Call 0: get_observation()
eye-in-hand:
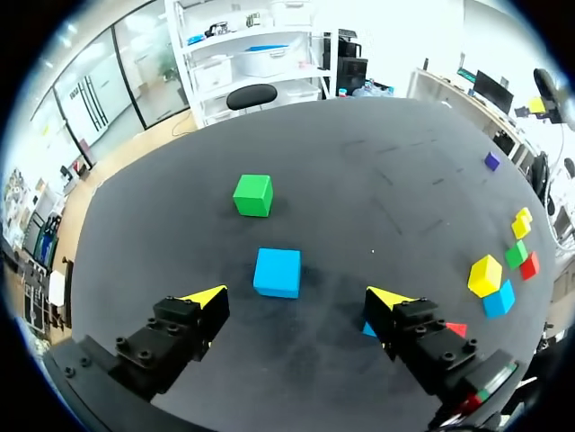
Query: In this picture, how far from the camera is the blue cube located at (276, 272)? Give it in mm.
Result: 124
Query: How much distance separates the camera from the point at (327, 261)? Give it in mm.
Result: 160
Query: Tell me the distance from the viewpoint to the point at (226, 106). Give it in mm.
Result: 1294
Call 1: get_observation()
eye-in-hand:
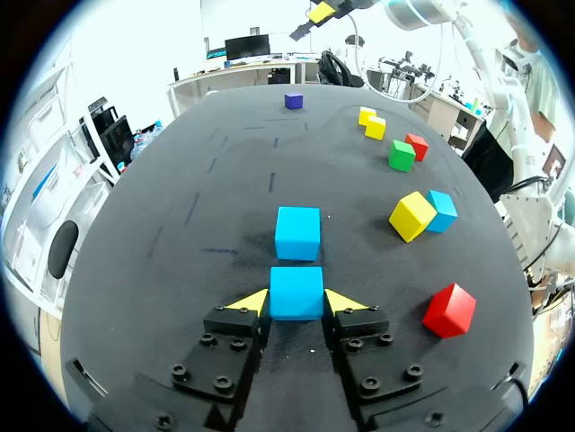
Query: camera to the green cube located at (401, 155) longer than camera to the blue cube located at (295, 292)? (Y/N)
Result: Y
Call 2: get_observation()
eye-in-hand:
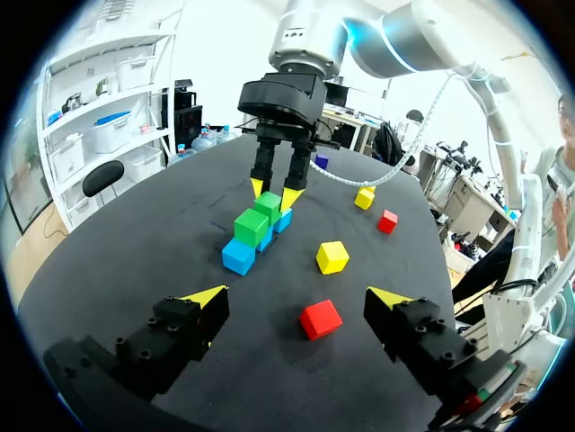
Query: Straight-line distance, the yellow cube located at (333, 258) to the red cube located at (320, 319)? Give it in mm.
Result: 84
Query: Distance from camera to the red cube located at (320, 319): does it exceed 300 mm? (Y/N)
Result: N
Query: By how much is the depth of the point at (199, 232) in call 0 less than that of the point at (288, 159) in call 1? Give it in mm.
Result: 53
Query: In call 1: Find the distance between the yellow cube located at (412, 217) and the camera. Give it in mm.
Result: 141
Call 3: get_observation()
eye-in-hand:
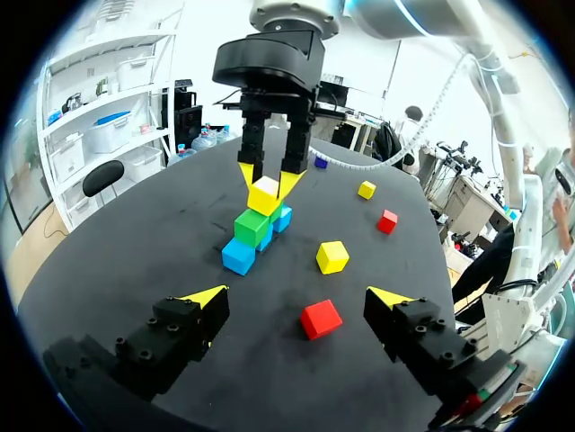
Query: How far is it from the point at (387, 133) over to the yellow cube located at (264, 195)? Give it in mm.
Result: 1252
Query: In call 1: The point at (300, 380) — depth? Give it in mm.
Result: 91
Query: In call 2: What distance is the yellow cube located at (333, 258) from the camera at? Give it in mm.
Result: 229
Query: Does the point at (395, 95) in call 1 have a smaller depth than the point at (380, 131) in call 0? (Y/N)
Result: N
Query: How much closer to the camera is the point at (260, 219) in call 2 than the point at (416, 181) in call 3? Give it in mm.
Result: 429
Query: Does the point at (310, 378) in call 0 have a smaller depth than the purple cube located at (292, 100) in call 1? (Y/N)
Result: Y
